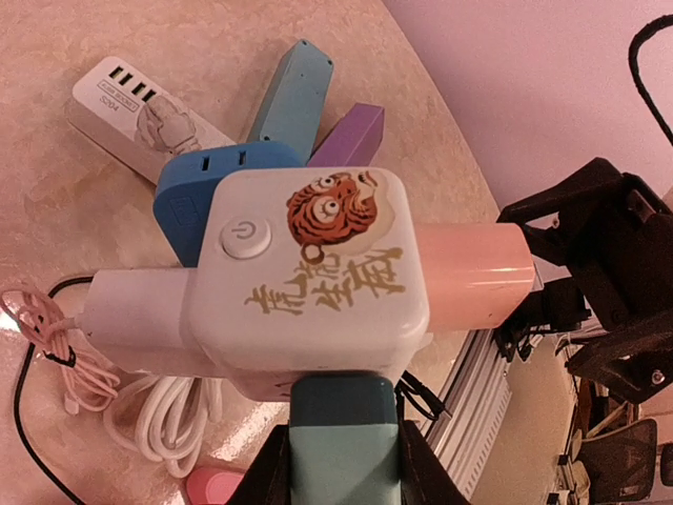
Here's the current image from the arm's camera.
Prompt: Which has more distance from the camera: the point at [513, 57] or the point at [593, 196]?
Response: the point at [513, 57]

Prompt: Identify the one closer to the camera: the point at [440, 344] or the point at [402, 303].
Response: the point at [402, 303]

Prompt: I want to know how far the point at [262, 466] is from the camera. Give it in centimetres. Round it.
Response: around 7 centimetres

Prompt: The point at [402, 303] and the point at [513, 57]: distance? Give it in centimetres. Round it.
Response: around 69 centimetres

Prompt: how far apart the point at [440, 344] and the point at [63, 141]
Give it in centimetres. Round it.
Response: around 44 centimetres

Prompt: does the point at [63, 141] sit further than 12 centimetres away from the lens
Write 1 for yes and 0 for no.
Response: 1

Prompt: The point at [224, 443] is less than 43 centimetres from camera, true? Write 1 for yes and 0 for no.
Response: 1

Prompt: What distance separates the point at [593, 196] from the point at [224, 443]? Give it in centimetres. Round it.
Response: around 28 centimetres

